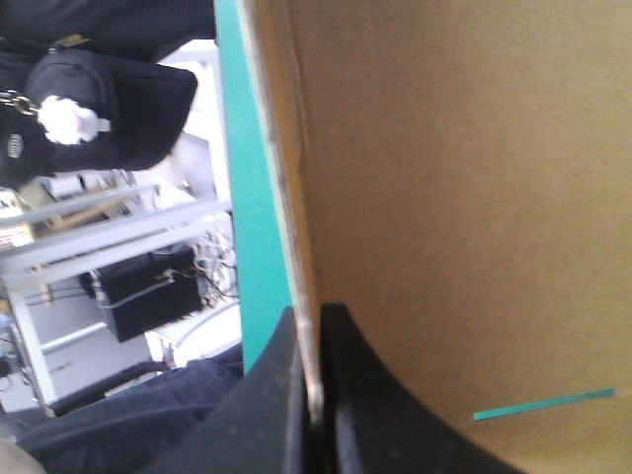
Q1. Need the farther of the point at 58,257 and the point at 39,225 from the camera.
A1. the point at 39,225

Q2. What's the depth to the point at 57,355?
A2. about 2.55 m

Q3. is the point at 217,220 more distant from the lens than the point at 253,298
A3. yes

